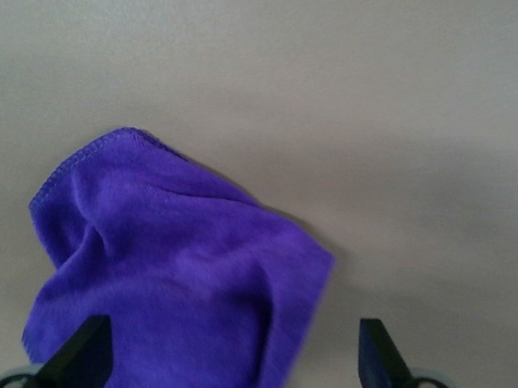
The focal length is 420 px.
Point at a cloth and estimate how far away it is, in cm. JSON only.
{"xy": [207, 280], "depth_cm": 20.8}
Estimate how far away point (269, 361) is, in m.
0.194
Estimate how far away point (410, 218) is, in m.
0.221
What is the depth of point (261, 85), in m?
0.210
